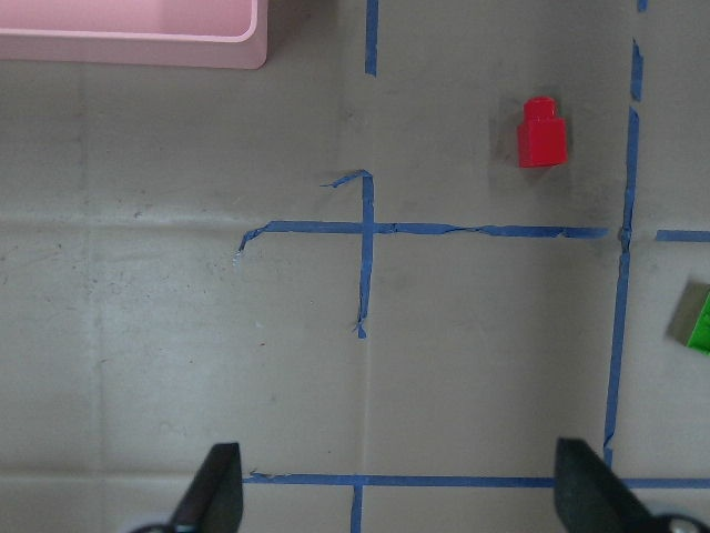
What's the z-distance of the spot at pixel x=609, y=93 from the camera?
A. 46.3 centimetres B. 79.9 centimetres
A.
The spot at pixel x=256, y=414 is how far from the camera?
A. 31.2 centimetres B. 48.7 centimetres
B.
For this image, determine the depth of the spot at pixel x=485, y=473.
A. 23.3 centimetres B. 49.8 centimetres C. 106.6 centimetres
B.
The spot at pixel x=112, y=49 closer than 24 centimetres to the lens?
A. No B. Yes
A.
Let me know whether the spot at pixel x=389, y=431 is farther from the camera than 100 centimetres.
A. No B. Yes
A.
